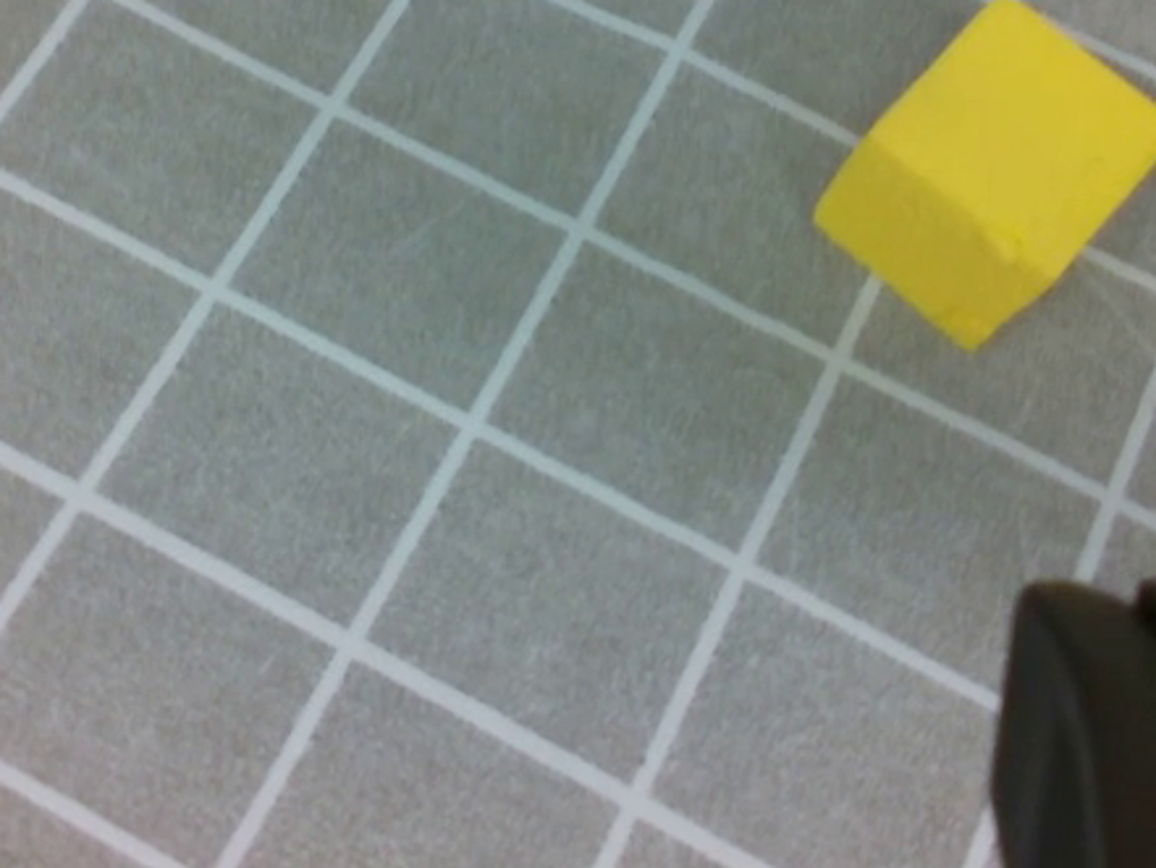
Operator: Would the yellow cube located at (1000,166) go between two walls 1 inch apart? Answer yes or no.
Robot: no
